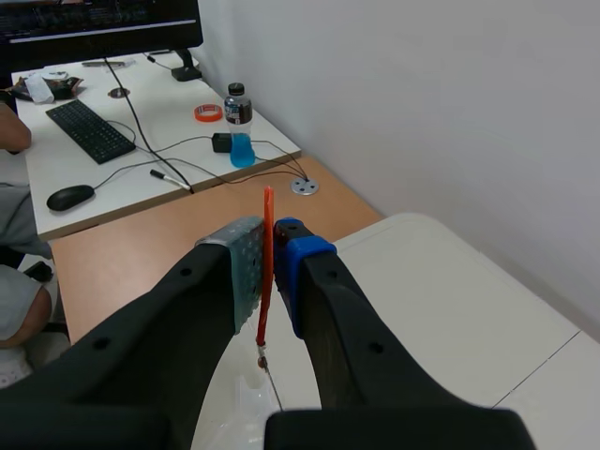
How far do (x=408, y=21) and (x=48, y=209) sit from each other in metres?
0.871

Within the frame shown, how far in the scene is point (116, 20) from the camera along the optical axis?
3.493 feet

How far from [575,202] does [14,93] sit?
159.2cm

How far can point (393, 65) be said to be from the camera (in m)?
0.697

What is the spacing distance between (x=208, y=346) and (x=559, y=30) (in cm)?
57.2

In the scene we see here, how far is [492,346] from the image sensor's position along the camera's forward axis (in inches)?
16.60

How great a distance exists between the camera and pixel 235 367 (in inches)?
15.48

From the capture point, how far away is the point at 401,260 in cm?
51.2

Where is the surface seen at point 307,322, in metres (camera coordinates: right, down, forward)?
(0.000, 0.026, 0.097)

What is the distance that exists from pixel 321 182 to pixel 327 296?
0.908 meters

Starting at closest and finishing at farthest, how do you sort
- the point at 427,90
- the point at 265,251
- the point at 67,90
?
the point at 265,251 < the point at 427,90 < the point at 67,90

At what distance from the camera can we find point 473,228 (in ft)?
2.240

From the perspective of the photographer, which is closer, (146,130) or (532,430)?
(532,430)

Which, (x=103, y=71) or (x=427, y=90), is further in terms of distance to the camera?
(x=103, y=71)

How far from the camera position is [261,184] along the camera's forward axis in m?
0.963

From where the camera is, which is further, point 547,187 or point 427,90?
point 427,90

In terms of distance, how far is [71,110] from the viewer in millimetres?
1155

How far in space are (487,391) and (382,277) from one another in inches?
6.82

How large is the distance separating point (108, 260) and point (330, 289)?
79.8 cm

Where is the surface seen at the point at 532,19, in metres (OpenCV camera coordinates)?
(0.299, -0.269, 0.477)

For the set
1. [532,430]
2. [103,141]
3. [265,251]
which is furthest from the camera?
[103,141]

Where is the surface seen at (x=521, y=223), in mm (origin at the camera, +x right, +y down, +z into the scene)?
(355, 2, 598)

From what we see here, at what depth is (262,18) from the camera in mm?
1009
